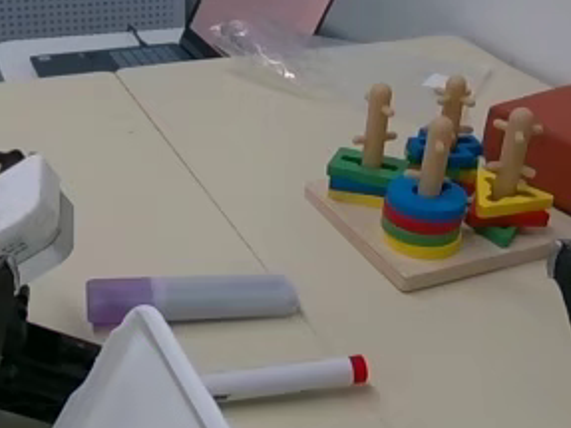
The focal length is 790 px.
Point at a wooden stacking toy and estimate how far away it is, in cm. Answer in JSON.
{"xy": [426, 206], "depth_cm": 46.6}
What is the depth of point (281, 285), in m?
0.437
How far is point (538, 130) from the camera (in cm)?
48.7
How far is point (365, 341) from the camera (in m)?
0.419
